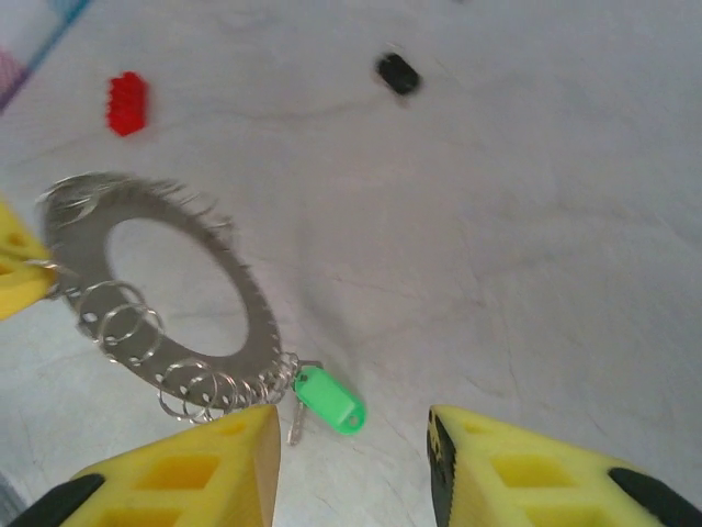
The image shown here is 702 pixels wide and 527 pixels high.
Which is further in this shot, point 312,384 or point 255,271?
point 255,271

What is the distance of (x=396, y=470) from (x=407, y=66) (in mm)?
295

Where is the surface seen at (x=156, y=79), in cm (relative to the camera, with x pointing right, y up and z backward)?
(-20.4, 19.9, -45.9)

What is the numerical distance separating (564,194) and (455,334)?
0.11m

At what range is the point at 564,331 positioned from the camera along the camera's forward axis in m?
0.24

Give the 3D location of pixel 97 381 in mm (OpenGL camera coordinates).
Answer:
(-196, -92, -336)

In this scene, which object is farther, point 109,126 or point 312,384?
point 109,126

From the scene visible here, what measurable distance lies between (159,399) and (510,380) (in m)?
0.24

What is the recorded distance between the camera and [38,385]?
0.35m

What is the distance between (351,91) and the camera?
363 mm

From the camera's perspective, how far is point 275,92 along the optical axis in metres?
0.39

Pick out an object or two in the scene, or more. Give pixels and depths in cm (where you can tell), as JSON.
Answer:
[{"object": "keyring", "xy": [250, 318]}, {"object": "red brick", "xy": [127, 102], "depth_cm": 42.8}, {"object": "green tag", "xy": [329, 401], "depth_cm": 25.1}]

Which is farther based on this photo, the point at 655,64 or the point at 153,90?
the point at 153,90

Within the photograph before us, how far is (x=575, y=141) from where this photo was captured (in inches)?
11.18

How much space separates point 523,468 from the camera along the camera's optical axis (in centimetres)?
7.1

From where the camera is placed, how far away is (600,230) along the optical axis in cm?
25.8

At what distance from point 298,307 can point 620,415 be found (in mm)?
199

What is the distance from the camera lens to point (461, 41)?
346 millimetres
